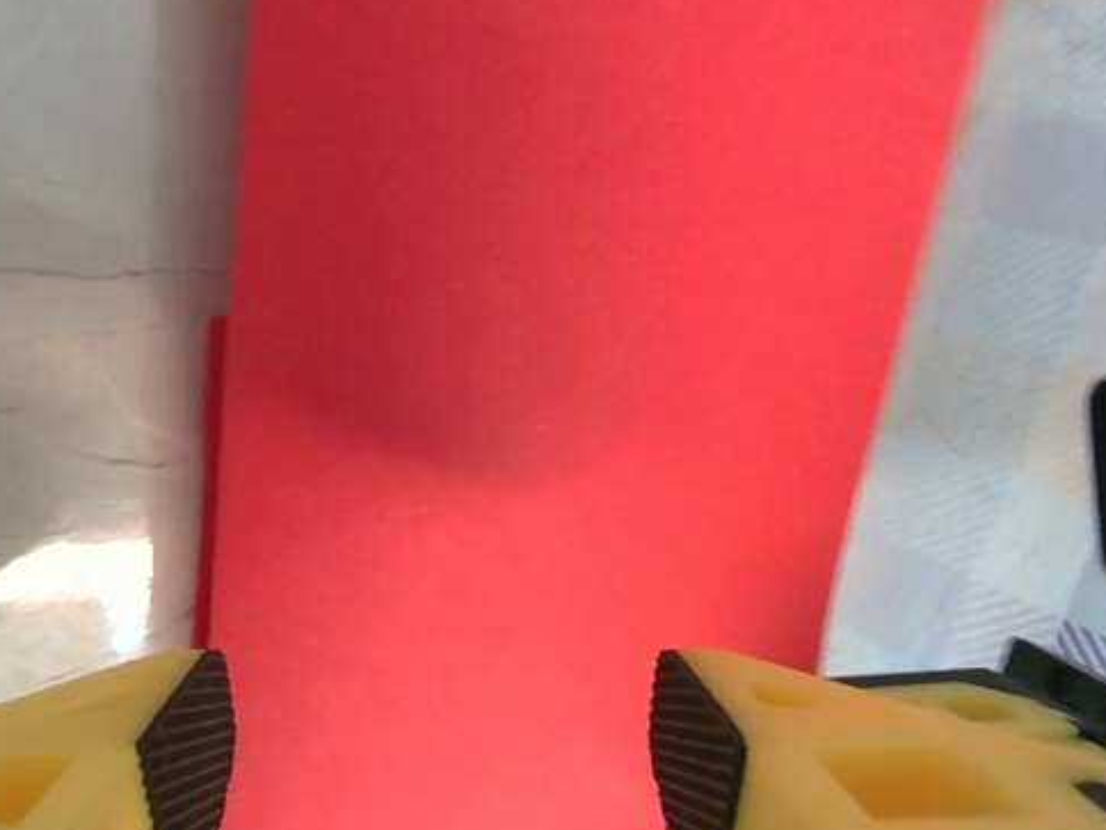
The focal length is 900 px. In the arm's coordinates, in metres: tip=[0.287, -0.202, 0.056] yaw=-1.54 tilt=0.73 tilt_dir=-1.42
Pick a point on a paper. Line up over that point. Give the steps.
Paper: pixel (583, 261)
Where the gripper would land: (290, 578)
Error right in the image ≈ 0.040 m
Error up in the image ≈ 0.036 m
Image right, in the arm's axes = (cos(yaw), sin(yaw)) = (cos(-1.54), sin(-1.54)) = (0.031, -1.000)
Image up, in the arm's axes = (-sin(yaw), cos(yaw)) = (1.000, 0.031)
Move = error right · image right + error up · image up = 0.040 · (0.031, -1.000) + 0.036 · (1.000, 0.031) = (0.037, -0.039) m
Goal = tip + move = (0.287, -0.202) + (0.037, -0.039) = (0.324, -0.241) m
Length of the move = √(0.037² + (-0.039)²) = 0.054 m
Lined up before the move (within 0.02 m)? 0.054 ≥ 0.02, so no
